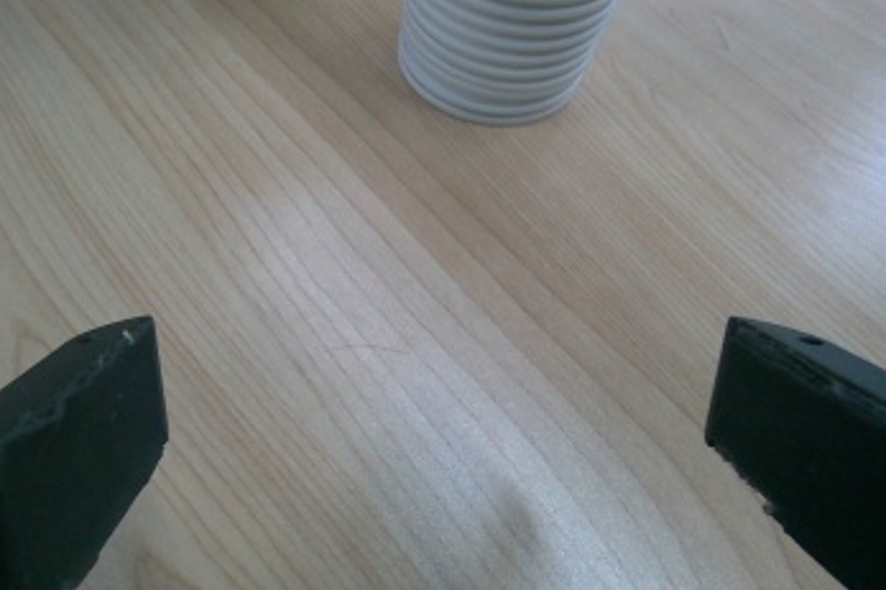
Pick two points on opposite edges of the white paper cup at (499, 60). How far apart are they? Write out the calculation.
Real span ≈ 6.8 cm
Edge pixels: (399, 60), (588, 60)
Span in pixels = 588 − 399 = 189 px
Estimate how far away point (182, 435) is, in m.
0.144
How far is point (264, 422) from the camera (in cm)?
14.7
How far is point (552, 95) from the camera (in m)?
0.199
